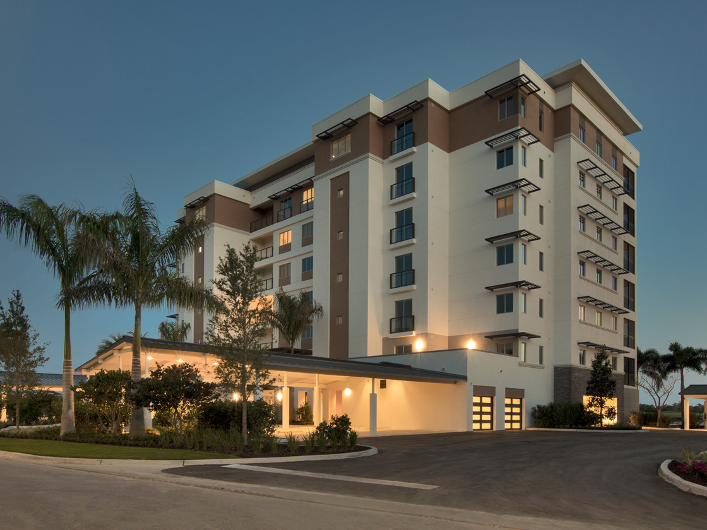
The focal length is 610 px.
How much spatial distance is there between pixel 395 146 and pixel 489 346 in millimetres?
15630

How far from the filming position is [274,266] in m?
53.3

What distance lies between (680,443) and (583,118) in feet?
88.7

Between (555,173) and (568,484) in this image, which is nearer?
(568,484)

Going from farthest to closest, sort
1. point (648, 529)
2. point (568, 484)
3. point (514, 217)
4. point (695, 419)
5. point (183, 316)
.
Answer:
point (183, 316), point (695, 419), point (514, 217), point (568, 484), point (648, 529)

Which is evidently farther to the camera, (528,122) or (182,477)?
(528,122)

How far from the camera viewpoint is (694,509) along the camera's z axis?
10.3 m

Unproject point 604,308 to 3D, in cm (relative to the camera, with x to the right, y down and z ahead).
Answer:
(1834, 320, 4463)

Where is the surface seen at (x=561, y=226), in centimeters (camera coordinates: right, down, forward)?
(1432, -267, 4209)

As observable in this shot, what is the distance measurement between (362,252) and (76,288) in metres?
21.9

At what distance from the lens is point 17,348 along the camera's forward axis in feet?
93.5

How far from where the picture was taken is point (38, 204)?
23.7 meters

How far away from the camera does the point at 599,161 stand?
45.8 meters

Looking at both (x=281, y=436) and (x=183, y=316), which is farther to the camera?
(x=183, y=316)

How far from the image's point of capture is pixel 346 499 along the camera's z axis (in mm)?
10886

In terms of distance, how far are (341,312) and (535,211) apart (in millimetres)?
15094

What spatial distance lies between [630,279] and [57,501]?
4883cm

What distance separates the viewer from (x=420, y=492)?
38.8ft

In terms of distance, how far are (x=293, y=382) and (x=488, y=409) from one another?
39.0 feet

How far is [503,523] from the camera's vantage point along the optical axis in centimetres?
899

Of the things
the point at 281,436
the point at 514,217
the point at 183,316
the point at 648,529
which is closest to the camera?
the point at 648,529

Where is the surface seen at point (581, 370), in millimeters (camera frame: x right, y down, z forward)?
(15482, 7147, 41577)

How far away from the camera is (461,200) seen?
4253 centimetres
